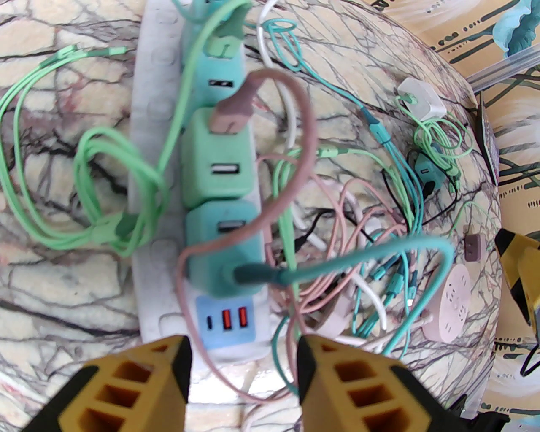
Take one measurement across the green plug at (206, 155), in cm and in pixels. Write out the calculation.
Actual size ≈ 3.8 cm
Edge pixels: (181, 160), (250, 149)
Size in pixels = √((250 − 181)² + (160 − 149)²) = 70 px
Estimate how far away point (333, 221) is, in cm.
22.7
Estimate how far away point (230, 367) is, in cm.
17.7
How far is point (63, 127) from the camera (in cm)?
15.8
